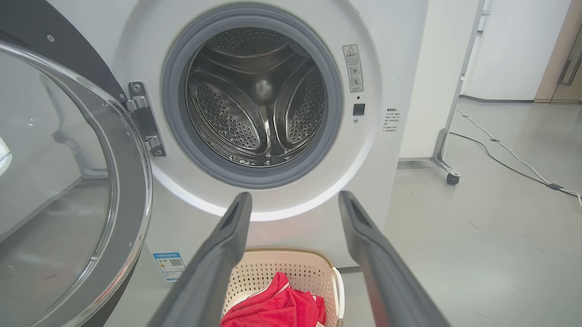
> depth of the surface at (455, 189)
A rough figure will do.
39 inches
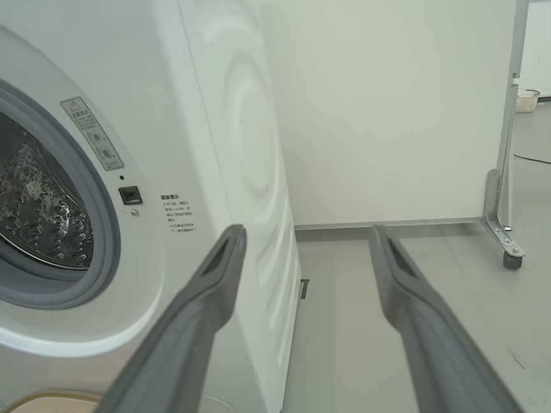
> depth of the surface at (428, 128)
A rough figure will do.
32 inches
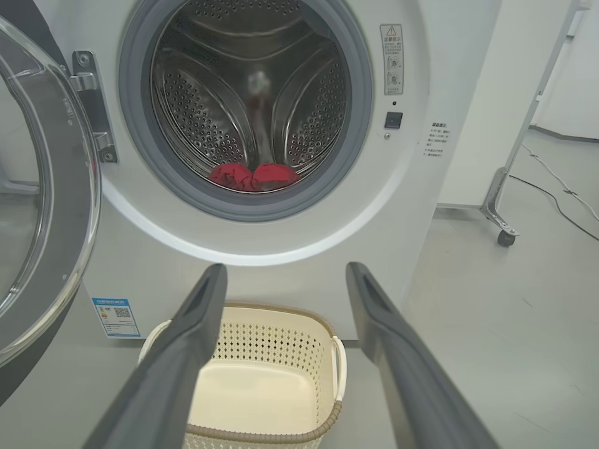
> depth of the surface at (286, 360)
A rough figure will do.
21 inches
